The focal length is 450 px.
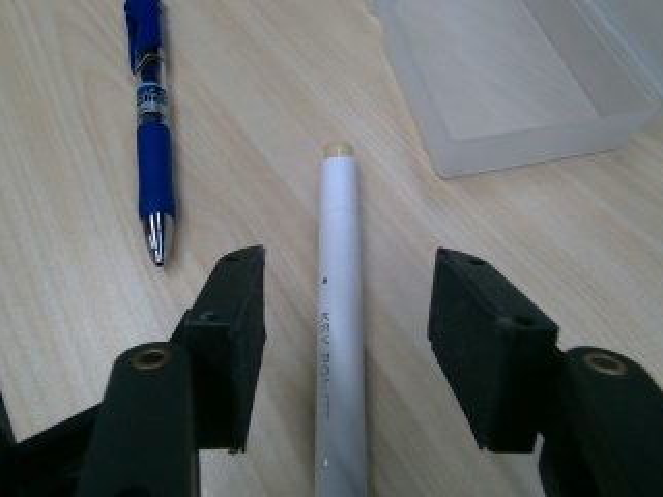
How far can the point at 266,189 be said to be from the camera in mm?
156

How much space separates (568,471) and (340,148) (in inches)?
4.39

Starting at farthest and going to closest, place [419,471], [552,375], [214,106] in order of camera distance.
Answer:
[214,106]
[419,471]
[552,375]

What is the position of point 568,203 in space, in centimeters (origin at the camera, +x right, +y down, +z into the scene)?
(7.9, -1.5, 15.5)

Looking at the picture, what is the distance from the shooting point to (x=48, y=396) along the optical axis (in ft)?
0.40

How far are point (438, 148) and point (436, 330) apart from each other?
0.245 feet

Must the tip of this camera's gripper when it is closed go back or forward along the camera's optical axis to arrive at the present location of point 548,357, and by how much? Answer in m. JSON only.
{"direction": "back", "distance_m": 0.041}

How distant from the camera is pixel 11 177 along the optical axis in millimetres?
156

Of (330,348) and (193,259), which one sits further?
(193,259)

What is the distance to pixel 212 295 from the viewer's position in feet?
0.26

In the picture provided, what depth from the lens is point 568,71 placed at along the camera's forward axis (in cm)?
18.4

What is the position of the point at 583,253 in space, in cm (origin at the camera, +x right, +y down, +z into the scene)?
(7.9, 0.2, 14.6)

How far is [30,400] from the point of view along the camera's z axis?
0.396ft

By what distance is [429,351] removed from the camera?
0.428 ft

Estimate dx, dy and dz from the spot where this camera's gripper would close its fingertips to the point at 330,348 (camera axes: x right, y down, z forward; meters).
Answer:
(-0.002, 0.018, 0.006)

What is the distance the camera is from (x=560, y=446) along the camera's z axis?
67 mm

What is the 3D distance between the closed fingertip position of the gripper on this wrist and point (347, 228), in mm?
29

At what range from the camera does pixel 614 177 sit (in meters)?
0.16

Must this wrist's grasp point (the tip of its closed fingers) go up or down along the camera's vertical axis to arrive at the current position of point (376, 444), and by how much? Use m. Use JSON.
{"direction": "down", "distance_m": 0.043}

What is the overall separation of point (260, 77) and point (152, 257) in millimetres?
90

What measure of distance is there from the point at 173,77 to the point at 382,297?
0.411 ft

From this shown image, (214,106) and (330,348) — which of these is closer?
(330,348)

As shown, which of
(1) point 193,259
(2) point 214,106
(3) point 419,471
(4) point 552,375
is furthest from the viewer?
(2) point 214,106

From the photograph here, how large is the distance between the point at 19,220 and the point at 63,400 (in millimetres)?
67

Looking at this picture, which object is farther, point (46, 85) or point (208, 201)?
point (46, 85)

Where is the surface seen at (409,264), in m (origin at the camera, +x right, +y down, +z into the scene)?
(0.024, 0.005, 0.144)

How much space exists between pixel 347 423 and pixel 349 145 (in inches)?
3.47
